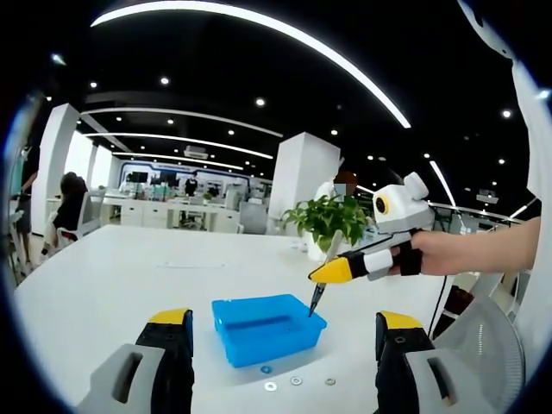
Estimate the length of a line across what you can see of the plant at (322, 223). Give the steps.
Real span ≈ 32.7 cm
Edge pixels: (297, 230), (363, 214)
Span in pixels = √((363 - 297)² + (230 - 214)²) = 68 px
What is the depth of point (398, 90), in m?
1.432
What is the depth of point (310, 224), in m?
0.796
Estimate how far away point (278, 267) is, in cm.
68.0
